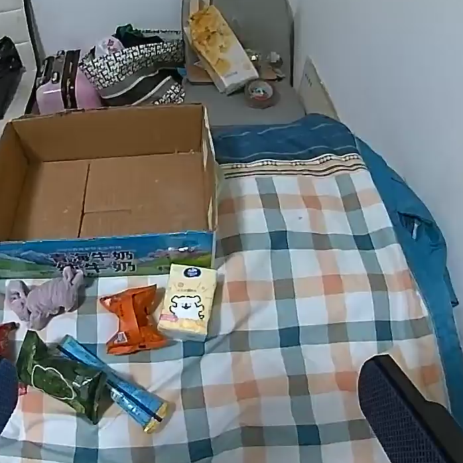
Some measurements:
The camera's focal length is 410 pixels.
Which way should the camera turn, right or left, for the green packet at (x=66, y=377) to leave the frame before whatever is at the centre of the current view does?
Options: right | left
right
Suppose the green packet at (x=66, y=377) and a cup placed at the exact middle of the image trade positions. Which way does the green packet at (x=66, y=377) travel, right or left?
Options: left | right
right
If the robot must leave behind whichever item appears nearer the bottom of the photo, which of the blue packet at (x=132, y=389) or the yellow tissue pack does it take?
Options: the blue packet | the yellow tissue pack
the yellow tissue pack
